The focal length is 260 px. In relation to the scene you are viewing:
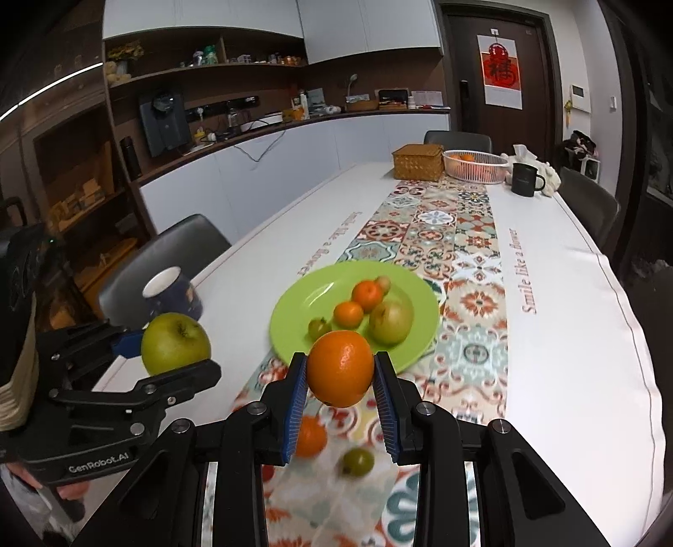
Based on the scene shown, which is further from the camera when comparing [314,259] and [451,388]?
[314,259]

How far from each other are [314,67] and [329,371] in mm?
2416

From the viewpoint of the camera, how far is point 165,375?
0.103 m

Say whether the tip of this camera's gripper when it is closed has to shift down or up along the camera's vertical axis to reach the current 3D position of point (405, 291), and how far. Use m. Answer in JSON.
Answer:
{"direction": "up", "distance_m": 0.034}

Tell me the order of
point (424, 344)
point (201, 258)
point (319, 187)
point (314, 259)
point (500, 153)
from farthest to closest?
point (500, 153)
point (319, 187)
point (201, 258)
point (314, 259)
point (424, 344)

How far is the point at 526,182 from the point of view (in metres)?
0.594

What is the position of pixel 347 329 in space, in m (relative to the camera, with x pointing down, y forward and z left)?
(0.049, 0.318, -0.009)

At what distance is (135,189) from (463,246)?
1086 mm

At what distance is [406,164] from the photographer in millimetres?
772

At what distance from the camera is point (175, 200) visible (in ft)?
2.768

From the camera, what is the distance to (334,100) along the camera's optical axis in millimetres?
1818

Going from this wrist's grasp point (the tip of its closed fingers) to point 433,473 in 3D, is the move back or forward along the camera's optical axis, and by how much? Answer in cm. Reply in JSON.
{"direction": "back", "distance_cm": 8.1}

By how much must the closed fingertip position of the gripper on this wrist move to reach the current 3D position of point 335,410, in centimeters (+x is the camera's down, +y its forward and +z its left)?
(8.7, 11.6, 0.6)

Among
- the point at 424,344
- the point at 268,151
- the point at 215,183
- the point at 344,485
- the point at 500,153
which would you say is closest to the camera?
the point at 344,485

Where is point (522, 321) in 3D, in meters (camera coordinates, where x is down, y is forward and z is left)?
(0.043, 0.286, -0.245)

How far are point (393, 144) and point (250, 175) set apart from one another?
1.102 meters

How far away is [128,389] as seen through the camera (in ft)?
0.931

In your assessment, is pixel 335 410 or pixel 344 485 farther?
pixel 335 410

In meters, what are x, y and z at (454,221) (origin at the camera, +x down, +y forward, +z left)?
(-0.154, 0.528, -0.254)

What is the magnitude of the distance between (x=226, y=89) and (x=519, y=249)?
1.878 meters

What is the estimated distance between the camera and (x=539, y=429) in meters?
0.175

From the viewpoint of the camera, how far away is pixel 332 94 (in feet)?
5.846

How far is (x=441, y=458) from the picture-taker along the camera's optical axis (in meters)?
0.052

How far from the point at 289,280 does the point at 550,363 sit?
16.30 inches

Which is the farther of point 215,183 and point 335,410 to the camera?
point 215,183

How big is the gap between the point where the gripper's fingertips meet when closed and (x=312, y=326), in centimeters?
18.0

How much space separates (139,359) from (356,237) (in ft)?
1.564
